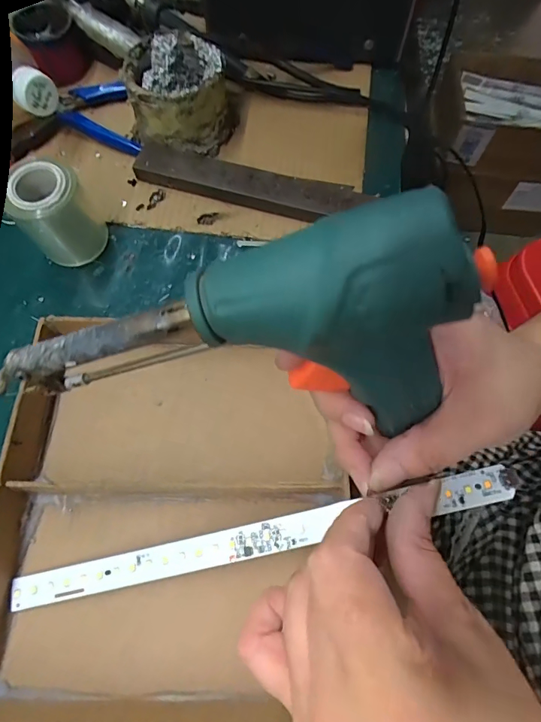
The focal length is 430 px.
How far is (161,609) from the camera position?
0.817ft

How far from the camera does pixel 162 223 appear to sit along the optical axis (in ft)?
1.17

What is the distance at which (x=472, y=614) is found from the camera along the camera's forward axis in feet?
0.51

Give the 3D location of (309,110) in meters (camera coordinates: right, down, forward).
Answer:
(0.036, -0.230, 0.396)

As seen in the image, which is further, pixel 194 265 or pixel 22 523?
pixel 194 265

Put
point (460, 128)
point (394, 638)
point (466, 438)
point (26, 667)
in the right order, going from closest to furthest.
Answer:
point (394, 638), point (466, 438), point (26, 667), point (460, 128)

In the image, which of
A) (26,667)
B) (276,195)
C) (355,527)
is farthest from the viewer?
(276,195)

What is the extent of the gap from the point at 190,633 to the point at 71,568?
79 mm

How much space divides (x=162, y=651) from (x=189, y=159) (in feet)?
1.16

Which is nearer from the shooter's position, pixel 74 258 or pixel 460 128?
pixel 74 258

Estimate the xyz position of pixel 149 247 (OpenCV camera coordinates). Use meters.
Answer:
(-0.099, -0.092, 0.352)

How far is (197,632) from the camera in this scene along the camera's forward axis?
0.802 ft

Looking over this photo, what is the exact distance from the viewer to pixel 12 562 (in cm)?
25.0

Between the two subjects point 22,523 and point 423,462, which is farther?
point 22,523

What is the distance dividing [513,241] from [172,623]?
1358mm

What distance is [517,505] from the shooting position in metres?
0.33

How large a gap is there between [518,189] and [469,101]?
0.25m

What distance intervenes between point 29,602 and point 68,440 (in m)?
0.09

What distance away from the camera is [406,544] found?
0.556ft

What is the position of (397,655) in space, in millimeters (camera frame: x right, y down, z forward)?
(35, 82, 120)

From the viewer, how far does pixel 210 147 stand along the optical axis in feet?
1.24

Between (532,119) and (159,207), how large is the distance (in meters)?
1.03

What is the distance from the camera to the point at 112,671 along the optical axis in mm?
236
